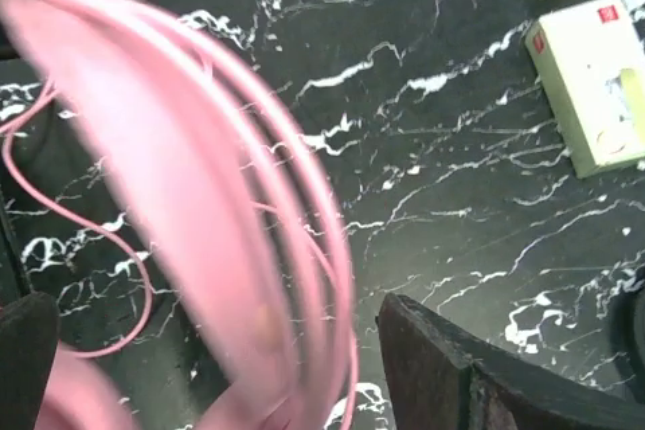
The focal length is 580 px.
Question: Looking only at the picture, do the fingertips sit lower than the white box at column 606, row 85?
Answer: yes

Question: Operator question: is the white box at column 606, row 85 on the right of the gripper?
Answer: yes

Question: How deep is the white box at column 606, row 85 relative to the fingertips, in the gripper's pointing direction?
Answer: 0.235 m

